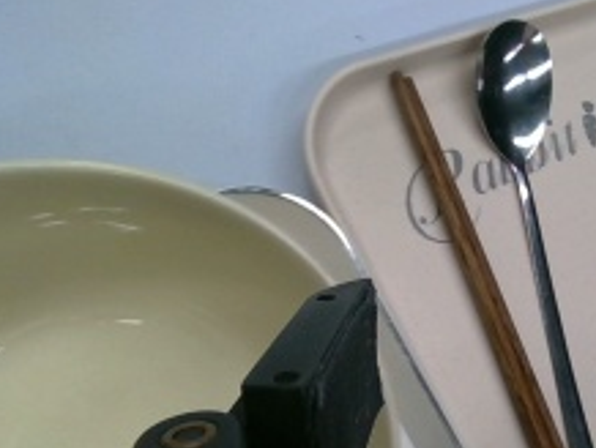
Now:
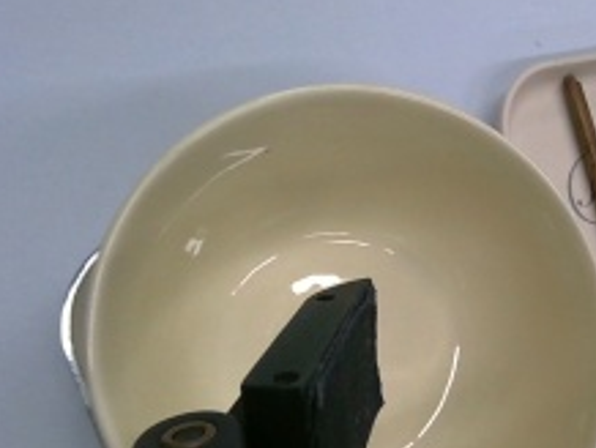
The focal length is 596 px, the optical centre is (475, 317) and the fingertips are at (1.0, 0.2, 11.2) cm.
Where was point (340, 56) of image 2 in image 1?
[92, 86]
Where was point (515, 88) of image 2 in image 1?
[320, 99]
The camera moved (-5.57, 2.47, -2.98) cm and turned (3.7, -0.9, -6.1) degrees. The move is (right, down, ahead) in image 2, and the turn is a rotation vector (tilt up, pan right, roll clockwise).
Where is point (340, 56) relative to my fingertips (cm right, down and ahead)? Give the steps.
Same point in image 1: (92, 86)
Lens distortion: small
Without the rotation = (92, 86) rotated by (-3.7, 0.9, 6.1) degrees = (138, 94)
Shift in x = 138 - 340 = -202 px
Pixels from centre = 138 - 475 = -337 px
Depth = (focal length * move right - pixels from centre * move ahead) / shift = (596 * (-5.57) - (-337) * (-2.98)) / (-202) = (-3319.72 - 1004.26) / (-202) = -4323.98 / (-202) = 21.4 cm
Right of the camera = (x - centre x) * depth / focal length = (340 - 475) * 21.4 / 596 = -4.8 cm
Down from the camera = (y - centre y) * depth / focal length = (56 - 317) * 21.4 / 596 = -9.4 cm
From the fingertips = (right, down, depth) - fingertips = (-4.8, -9.4, 21.4) - (1.0, 0.2, 11.2) = (-5.8, -9.6, 10.2) cm
Would the fingertips close on that exact spot? no
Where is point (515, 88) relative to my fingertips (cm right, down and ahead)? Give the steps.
Same point in image 1: (320, 99)
Lens distortion: small
Without the rotation = (320, 99) rotated by (-3.7, 0.9, 6.1) degrees = (355, 128)
Shift in x = 355 - 515 = -160 px
Pixels from centre = 355 - 475 = -120 px
Depth = (focal length * move right - pixels from centre * move ahead) / shift = (596 * (-5.57) - (-120) * (-2.98)) / (-160) = (-3319.72 - 357.6) / (-160) = -3677.32 / (-160) = 23.0 cm
Right of the camera = (x - centre x) * depth / focal length = (515 - 475) * 23.0 / 596 = 1.5 cm
Down from the camera = (y - centre y) * depth / focal length = (88 - 317) * 23.0 / 596 = -8.8 cm
From the fingertips = (right, down, depth) - fingertips = (1.5, -8.8, 23.0) - (1.0, 0.2, 11.2) = (0.5, -9.0, 11.8) cm
Would the fingertips close on that exact spot? no
